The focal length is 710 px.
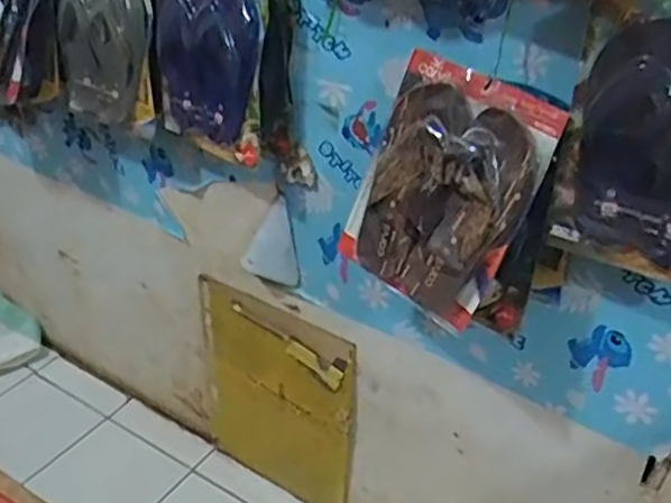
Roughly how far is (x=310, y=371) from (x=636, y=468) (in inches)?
24.58

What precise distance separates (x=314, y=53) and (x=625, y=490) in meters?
0.851

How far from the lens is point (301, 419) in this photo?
1536mm

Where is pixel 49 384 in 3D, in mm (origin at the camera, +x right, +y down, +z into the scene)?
(-779, 363, 1946)

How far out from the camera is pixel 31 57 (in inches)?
50.82

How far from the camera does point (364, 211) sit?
101.7cm

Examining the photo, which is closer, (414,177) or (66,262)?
(414,177)

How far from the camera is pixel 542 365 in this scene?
1.131 meters

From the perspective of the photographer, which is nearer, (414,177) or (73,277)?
(414,177)

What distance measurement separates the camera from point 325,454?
1547 mm

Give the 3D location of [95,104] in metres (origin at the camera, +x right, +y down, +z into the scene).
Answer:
(-0.439, -0.269, 1.308)

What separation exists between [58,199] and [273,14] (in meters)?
0.939

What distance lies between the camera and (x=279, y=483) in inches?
65.90

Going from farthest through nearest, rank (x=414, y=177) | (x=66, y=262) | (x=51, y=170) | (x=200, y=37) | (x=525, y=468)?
(x=66, y=262), (x=51, y=170), (x=525, y=468), (x=200, y=37), (x=414, y=177)

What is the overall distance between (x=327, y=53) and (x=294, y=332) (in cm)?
57.7

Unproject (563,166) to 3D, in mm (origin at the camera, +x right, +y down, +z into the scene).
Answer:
(277, -103, 867)

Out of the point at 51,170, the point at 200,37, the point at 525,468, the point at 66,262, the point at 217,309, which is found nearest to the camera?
the point at 200,37

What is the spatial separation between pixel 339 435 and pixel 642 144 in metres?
0.921

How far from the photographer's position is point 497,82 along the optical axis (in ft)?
2.922

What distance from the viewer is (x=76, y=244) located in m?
1.800

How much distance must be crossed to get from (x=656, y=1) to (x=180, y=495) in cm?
142.8

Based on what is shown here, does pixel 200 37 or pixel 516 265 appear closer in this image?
pixel 516 265

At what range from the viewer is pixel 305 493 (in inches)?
64.69
